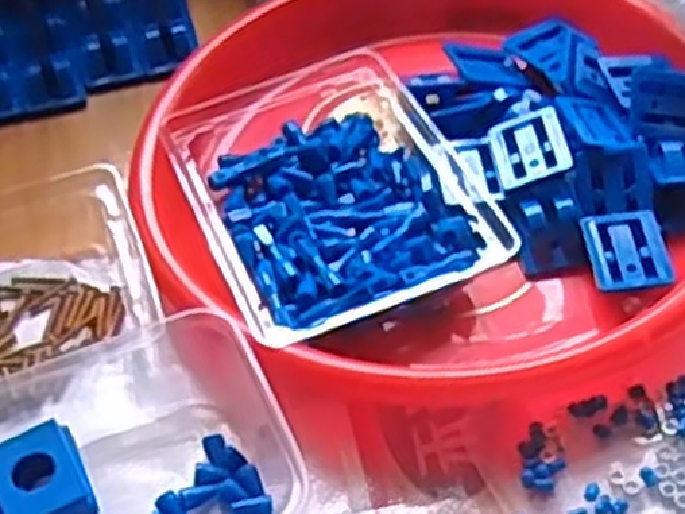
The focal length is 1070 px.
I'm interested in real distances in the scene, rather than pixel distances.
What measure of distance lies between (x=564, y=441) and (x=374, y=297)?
0.102 metres

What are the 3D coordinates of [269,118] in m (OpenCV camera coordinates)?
(-0.039, -0.074, 0.578)

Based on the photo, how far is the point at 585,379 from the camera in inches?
17.57

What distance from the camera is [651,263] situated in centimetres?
47.5

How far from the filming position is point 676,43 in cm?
56.1

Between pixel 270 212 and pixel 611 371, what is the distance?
180 millimetres

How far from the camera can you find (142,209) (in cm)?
51.5

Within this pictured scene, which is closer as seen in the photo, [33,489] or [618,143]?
[33,489]

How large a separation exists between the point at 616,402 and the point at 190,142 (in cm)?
24.8

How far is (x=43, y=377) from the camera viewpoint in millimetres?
488

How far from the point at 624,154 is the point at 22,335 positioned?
0.297m

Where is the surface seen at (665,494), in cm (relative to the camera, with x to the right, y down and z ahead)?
(12.8, 9.4, 41.1)

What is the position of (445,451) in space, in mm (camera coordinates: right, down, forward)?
(43, 81, 440)

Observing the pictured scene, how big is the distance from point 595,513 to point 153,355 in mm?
208

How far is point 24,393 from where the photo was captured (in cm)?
48.2

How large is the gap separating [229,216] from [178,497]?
0.477 ft

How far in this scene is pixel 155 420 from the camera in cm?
46.7

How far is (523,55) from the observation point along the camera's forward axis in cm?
58.9

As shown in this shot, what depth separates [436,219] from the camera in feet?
1.650

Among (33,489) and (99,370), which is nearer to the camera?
(33,489)

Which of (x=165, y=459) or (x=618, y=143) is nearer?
(x=165, y=459)
